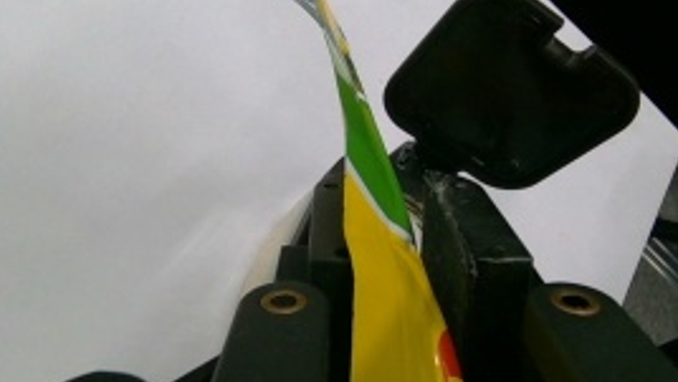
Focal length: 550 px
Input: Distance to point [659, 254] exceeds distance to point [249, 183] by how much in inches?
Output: 41.7 in.
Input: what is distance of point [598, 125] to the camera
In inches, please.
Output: 7.5 in.
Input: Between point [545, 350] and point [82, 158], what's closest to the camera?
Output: Point [545, 350].
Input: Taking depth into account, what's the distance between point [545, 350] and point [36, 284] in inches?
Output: 8.9 in.
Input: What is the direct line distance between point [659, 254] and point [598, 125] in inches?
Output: 53.8 in.
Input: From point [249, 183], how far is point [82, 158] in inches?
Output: 3.2 in.
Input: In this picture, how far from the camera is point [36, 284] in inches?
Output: 9.1 in.
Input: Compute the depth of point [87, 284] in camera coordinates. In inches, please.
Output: 9.4 in.
